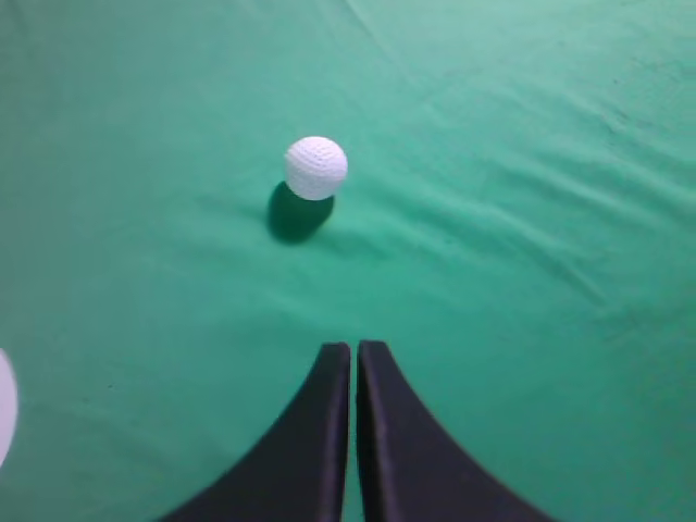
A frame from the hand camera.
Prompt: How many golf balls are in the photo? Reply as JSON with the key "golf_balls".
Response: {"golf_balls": 1}

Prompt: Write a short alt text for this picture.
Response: A white dimpled ball sits on a green cloth in front of a dark two-fingered gripper.

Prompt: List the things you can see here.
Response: A white golf ball, a green cloth, the dark gripper fingers, and part of a white rounded object at the left edge.

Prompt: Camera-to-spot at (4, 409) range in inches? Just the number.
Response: 10.7

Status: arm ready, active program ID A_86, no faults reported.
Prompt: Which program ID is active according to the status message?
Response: A_86

